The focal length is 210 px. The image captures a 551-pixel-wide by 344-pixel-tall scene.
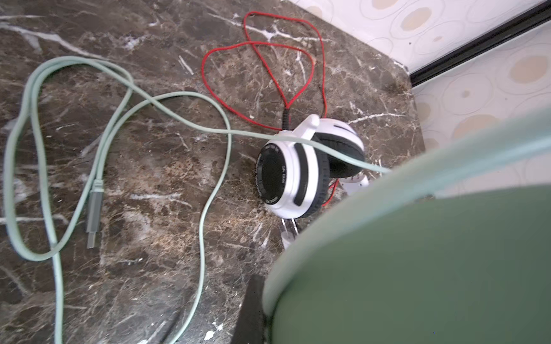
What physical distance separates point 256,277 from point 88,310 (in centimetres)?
19.4

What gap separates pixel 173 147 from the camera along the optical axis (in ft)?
0.792

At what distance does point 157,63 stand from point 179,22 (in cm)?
7.0

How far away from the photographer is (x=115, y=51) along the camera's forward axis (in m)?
0.224

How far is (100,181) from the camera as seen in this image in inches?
7.74

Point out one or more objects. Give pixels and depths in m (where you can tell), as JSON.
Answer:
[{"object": "white-and-black headphones", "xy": [296, 173], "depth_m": 0.221}, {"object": "pale green cable", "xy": [115, 114]}, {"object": "grey USB plug", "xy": [94, 213], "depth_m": 0.192}]

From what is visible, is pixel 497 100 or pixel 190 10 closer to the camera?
pixel 190 10

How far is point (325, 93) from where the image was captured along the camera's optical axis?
40.9 cm

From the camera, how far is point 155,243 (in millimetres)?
216

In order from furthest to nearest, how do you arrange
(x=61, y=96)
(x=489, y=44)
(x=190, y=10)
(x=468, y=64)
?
(x=468, y=64), (x=489, y=44), (x=190, y=10), (x=61, y=96)

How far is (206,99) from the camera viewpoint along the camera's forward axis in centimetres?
27.3

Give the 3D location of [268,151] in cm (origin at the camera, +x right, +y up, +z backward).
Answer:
(-0.9, 2.3, -24.8)

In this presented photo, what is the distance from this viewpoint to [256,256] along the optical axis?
0.898 feet

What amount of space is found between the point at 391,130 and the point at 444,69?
291 mm

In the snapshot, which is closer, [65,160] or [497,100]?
[65,160]

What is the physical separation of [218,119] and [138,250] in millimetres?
166

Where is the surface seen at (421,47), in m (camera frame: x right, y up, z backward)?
(0.387, 0.310, -0.571)

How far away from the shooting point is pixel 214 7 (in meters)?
0.305
